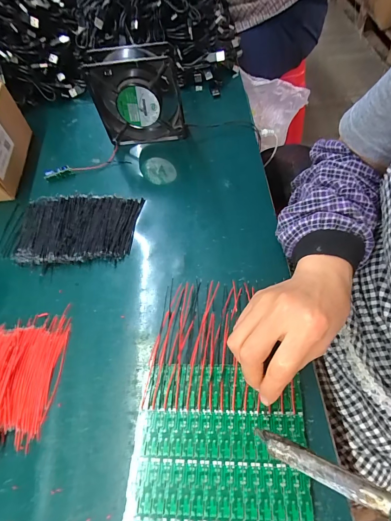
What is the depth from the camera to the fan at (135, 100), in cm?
44.0
